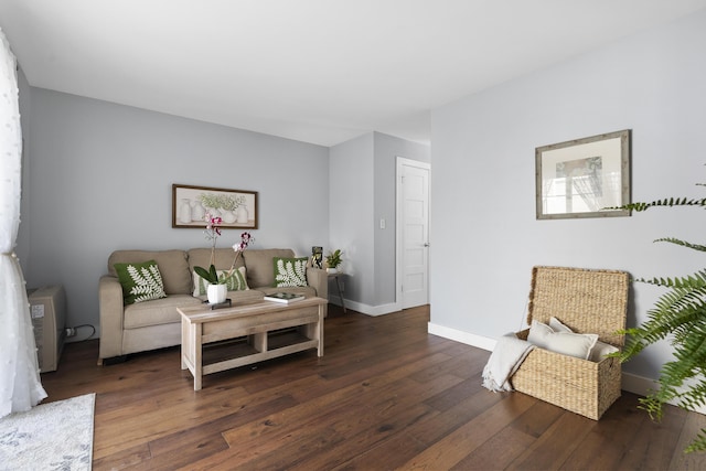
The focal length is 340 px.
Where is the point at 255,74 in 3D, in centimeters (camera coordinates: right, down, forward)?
(-83, -137, 291)

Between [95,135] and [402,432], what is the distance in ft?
12.7

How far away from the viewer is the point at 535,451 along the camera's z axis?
67.2 inches

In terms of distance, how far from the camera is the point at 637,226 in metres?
2.33

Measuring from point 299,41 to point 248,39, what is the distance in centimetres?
35

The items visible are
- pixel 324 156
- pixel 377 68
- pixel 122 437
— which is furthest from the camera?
pixel 324 156

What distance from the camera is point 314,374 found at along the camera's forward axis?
2.62 m

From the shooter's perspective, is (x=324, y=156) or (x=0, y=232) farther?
(x=324, y=156)

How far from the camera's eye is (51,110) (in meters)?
3.25

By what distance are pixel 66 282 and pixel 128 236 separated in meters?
0.67

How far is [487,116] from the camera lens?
3166 millimetres

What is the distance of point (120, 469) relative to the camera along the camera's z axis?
1.58m

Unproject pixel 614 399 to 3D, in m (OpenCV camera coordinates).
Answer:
(1.67, 1.04, 2.19)

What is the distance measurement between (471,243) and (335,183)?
2.46 m

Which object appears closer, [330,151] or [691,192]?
[691,192]

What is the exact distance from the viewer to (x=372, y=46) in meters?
2.51

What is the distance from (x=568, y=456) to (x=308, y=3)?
281 centimetres

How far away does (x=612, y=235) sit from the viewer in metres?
2.44

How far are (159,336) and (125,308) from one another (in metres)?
0.37

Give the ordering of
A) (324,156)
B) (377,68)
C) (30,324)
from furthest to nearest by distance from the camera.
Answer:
(324,156), (377,68), (30,324)

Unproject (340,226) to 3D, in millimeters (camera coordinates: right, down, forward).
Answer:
(-186, -129, 5031)

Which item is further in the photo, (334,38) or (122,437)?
(334,38)

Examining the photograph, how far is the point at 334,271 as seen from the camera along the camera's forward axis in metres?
4.66
